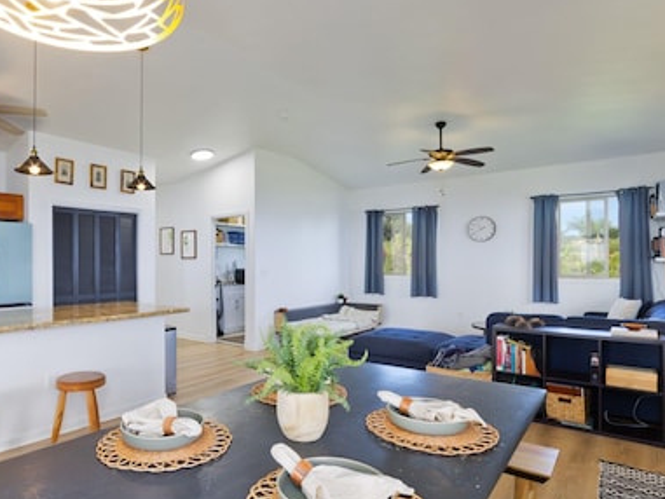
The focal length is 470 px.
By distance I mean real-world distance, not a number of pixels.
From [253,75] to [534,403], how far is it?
3738 mm

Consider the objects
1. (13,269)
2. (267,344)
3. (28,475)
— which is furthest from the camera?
(13,269)

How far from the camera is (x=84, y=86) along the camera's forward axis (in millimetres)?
4000

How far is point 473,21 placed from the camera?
10.7 feet

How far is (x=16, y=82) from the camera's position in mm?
3693

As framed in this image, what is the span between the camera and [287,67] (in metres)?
4.06

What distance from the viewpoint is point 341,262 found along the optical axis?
336 inches

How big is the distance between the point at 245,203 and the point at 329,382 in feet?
18.0

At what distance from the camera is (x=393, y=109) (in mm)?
5098

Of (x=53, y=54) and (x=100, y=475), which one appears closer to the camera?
(x=100, y=475)

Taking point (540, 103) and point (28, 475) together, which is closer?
point (28, 475)

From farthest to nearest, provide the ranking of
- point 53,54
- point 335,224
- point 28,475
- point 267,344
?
point 335,224 > point 53,54 > point 267,344 > point 28,475

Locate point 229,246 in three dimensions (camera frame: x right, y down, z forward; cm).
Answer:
(-197, -4, 850)

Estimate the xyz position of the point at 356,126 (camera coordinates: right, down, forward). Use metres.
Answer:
(0.24, -1.48, 5.82)

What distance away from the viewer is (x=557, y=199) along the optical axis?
22.9 feet

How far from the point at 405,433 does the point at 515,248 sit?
6335 mm

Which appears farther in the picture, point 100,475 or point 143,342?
point 143,342

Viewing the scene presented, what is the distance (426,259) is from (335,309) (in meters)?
1.70

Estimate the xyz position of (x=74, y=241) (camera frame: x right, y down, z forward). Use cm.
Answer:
(-301, -9, 501)

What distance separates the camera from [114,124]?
4.81m

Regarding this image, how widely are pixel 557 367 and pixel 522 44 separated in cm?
254

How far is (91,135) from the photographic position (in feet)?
16.1

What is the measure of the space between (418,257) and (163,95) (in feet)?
15.9
